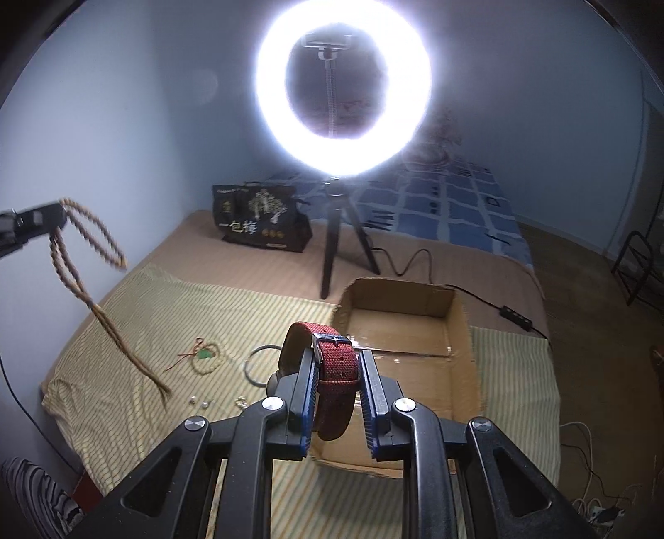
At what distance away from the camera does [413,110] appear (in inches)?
8.57

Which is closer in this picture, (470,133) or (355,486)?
(355,486)

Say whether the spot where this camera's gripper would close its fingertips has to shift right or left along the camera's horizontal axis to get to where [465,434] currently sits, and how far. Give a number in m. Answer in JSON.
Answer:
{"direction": "right", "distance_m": 0.040}

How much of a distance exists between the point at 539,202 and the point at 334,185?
63.44 inches

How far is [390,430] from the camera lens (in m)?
0.070

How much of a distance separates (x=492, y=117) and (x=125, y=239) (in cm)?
177.3

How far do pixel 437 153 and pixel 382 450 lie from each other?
1139mm

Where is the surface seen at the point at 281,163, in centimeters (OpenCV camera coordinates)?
(-25.0, -59.1, 109.1)

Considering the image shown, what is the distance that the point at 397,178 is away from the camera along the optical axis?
93.3 centimetres

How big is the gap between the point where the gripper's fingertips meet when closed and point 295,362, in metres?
0.032

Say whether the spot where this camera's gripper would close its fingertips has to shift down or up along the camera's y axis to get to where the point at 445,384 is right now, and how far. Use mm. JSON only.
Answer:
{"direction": "down", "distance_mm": 93}

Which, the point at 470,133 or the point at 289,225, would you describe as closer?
the point at 289,225

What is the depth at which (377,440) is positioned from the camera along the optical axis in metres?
0.067

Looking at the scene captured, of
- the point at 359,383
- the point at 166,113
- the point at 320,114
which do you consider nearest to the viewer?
the point at 359,383

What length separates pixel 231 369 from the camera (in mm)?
342

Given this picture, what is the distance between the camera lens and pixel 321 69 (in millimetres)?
250

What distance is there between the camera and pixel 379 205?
0.750m

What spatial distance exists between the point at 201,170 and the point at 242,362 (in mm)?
684

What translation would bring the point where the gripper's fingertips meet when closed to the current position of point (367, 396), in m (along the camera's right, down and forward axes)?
(0.011, 0.001, -0.046)

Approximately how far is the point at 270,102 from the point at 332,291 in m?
0.345

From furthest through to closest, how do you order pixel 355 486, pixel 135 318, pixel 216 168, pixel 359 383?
1. pixel 216 168
2. pixel 135 318
3. pixel 355 486
4. pixel 359 383

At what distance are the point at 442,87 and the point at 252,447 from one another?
163.6 cm

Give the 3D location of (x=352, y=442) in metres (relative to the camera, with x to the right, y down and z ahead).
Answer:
(0.022, 0.179, 0.258)

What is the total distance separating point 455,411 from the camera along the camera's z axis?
0.267 meters

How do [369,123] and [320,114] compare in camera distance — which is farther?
[320,114]

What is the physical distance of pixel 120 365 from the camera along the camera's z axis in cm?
33.4

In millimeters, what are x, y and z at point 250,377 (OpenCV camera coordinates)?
(-117, 126, 332)
